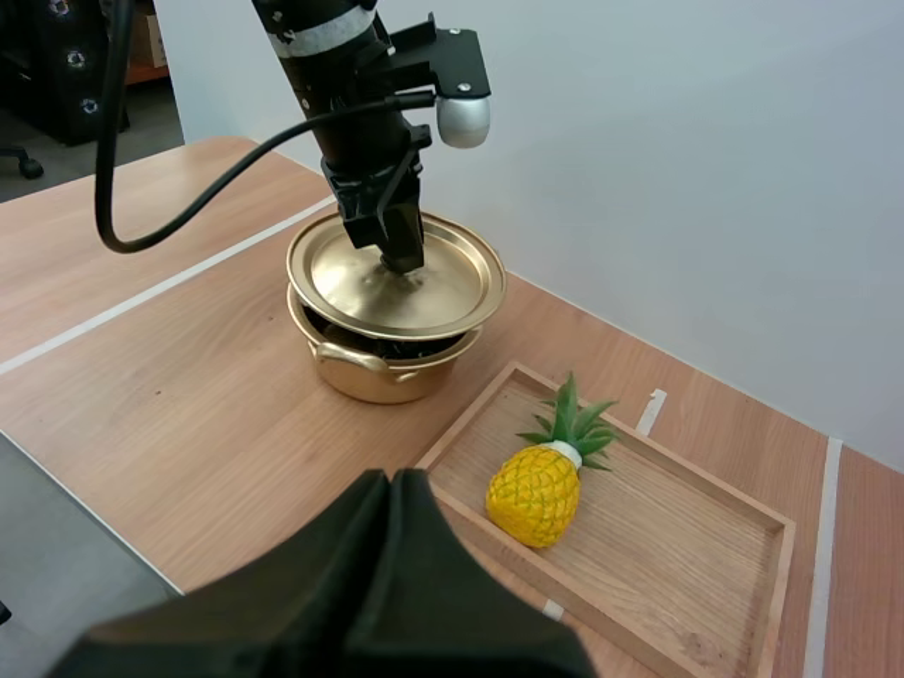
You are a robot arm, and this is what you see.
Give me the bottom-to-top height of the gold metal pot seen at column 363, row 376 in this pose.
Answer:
90 millimetres
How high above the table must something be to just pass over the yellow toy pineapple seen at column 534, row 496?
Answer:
66 millimetres
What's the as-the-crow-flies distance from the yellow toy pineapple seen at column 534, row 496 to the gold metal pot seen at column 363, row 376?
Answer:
159 millimetres
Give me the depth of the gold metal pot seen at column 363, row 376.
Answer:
422 millimetres
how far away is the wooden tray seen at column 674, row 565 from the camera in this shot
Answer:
393 millimetres
